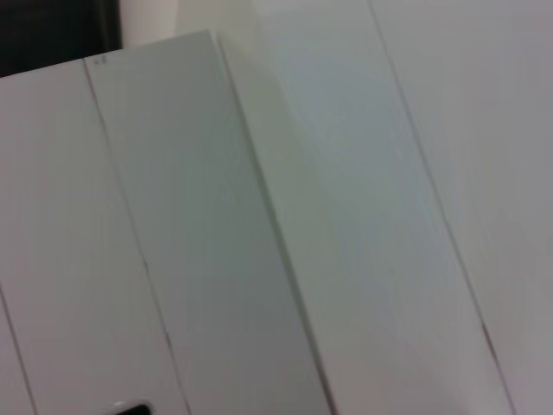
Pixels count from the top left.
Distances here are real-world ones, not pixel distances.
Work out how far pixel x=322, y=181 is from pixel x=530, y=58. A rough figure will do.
Approximately 0.55 m
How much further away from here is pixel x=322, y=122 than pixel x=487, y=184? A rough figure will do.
Approximately 0.34 m
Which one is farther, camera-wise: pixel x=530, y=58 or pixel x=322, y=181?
Pixel x=322, y=181
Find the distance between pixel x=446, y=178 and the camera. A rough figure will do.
Approximately 0.67 m
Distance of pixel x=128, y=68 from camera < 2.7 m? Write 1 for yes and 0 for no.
1
